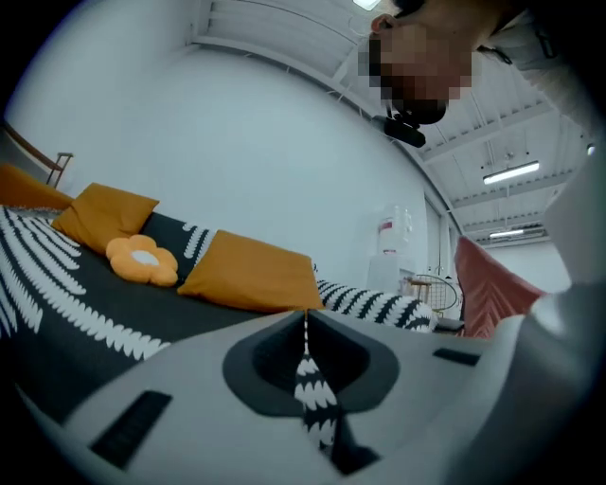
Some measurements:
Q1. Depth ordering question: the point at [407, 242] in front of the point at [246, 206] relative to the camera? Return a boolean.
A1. false

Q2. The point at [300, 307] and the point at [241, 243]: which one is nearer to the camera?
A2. the point at [300, 307]

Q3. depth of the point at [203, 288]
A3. approximately 397 mm

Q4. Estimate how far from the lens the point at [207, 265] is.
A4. approximately 464 mm

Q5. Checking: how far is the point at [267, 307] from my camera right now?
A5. approximately 455 mm

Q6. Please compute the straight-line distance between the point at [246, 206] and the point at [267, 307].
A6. approximately 570 mm

